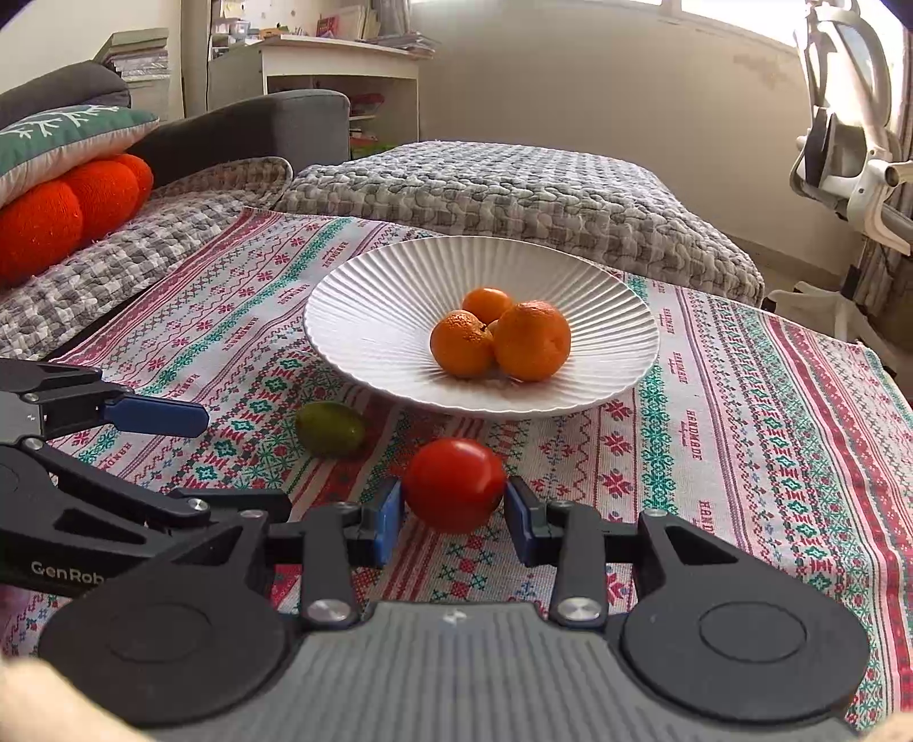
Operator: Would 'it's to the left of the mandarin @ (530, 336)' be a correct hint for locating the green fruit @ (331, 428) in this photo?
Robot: yes
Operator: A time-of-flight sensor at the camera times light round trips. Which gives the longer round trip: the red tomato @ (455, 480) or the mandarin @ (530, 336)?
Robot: the mandarin
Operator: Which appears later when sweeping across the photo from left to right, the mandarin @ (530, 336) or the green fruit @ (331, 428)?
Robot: the mandarin
